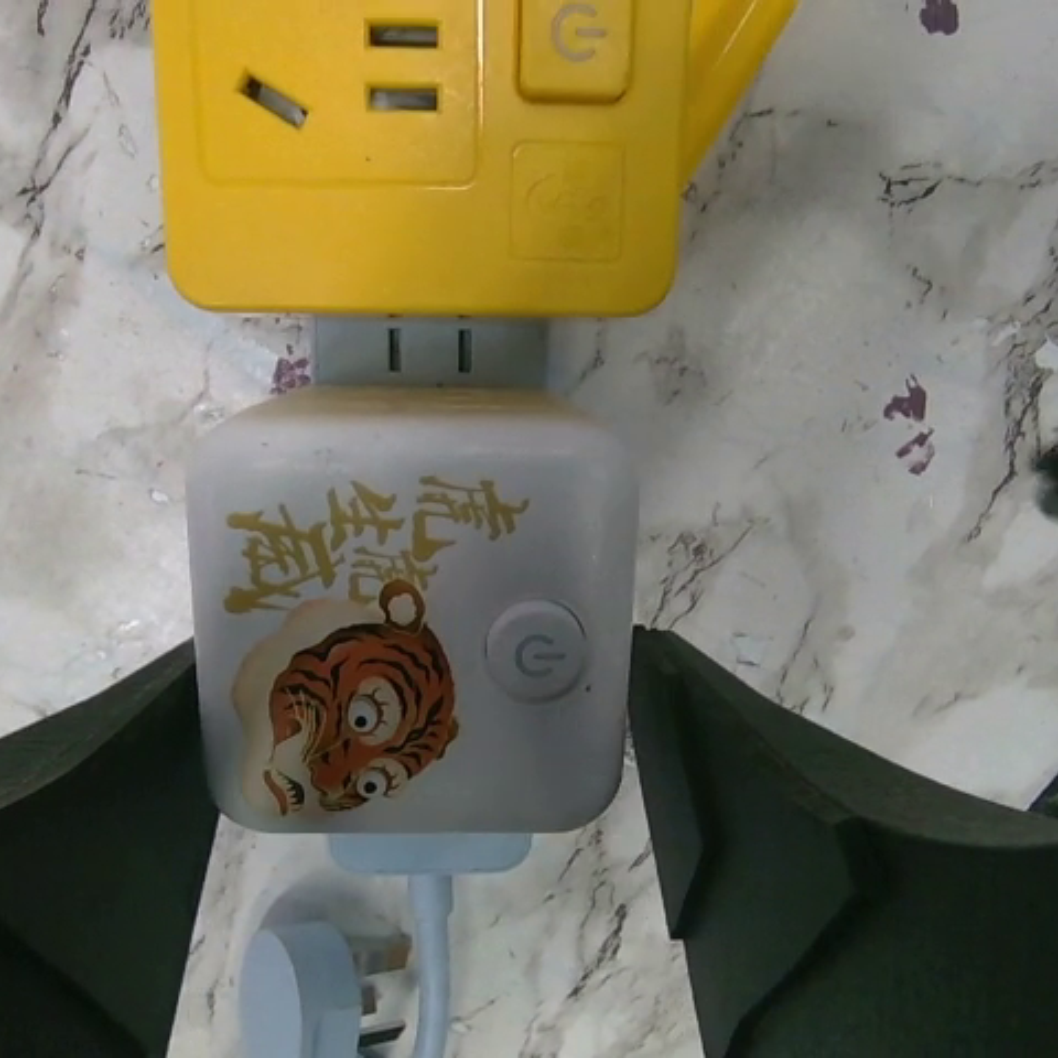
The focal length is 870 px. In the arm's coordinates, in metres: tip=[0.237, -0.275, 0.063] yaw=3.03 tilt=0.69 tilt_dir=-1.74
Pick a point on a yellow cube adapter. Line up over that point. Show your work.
Yellow cube adapter: pixel (375, 155)
Going straight down, the gripper lands at: (439, 648)
Error right in the picture: about -0.007 m
Error up in the picture: about 0.071 m
Picture right, in the arm's axes = (cos(yaw), sin(yaw)) = (cos(3.03), sin(3.03)) = (-0.994, 0.111)
Picture up, in the arm's axes = (-sin(yaw), cos(yaw)) = (-0.111, -0.994)
Move = error right * picture right + error up * picture up = -0.007 * (-0.994, 0.111) + 0.071 * (-0.111, -0.994) = (-0.001, -0.071) m
Goal = tip + move = (0.237, -0.275) + (-0.001, -0.071) = (0.236, -0.346) m
Length of the move = sqrt((-0.001)^2 + (-0.071)^2) = 0.071 m
Lined up already (within 0.02 m)? 0.071 >= 0.02, so no
